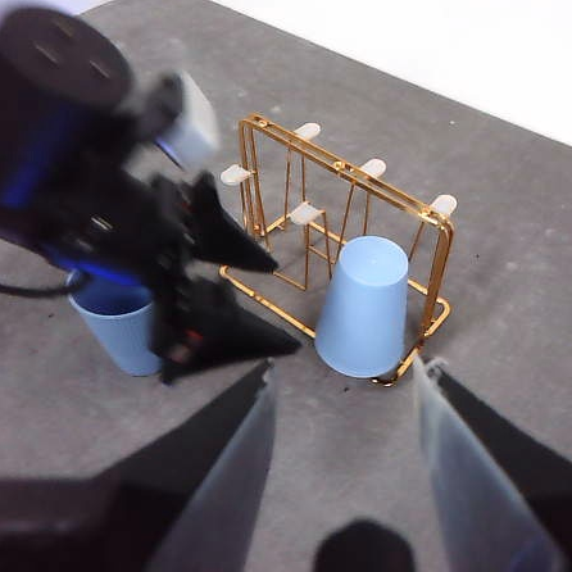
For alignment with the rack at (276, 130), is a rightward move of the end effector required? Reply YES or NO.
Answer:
NO
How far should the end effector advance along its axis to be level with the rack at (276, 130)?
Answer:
About 42.4 centimetres along the axis.
